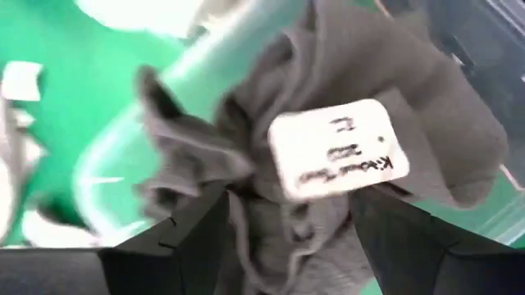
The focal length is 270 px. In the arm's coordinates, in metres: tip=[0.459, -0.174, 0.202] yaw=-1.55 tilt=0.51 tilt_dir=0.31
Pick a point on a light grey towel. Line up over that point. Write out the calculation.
Light grey towel: pixel (436, 110)
Going straight down, the gripper lands at: (289, 196)
Offset right in the picture ~ 0.083 m
Offset up in the picture ~ 0.048 m
Picture right, in the arm's axes = (cos(yaw), sin(yaw)) = (cos(-1.55), sin(-1.55)) = (0.021, -1.000)
Picture up, in the arm's axes = (-sin(yaw), cos(yaw)) = (1.000, 0.021)
Move = offset right * picture right + offset up * picture up = 0.083 * (0.021, -1.000) + 0.048 * (1.000, 0.021) = (0.050, -0.082) m
Target = tip + move = (0.459, -0.174) + (0.050, -0.082) = (0.509, -0.256) m
Length of the move = sqrt(0.050**2 + (-0.082)**2) = 0.096 m
Lined up to begin with (within 0.02 m)? 0.096 >= 0.02, so no
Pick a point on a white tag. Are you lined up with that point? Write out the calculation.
White tag: pixel (19, 85)
Going straight down, the gripper lands at: (289, 196)
Offset right in the picture ~ -0.345 m
Offset up in the picture ~ 0.129 m
Picture right, in the arm's axes = (cos(yaw), sin(yaw)) = (cos(-1.55), sin(-1.55)) = (0.021, -1.000)
Picture up, in the arm's axes = (-sin(yaw), cos(yaw)) = (1.000, 0.021)
Move = offset right * picture right + offset up * picture up = -0.345 * (0.021, -1.000) + 0.129 * (1.000, 0.021) = (0.122, 0.348) m
Target = tip + move = (0.459, -0.174) + (0.122, 0.348) = (0.581, 0.174) m
Length of the move = sqrt(0.122**2 + 0.348**2) = 0.369 m
Lined up (within 0.02 m)? 0.369 >= 0.02, so no
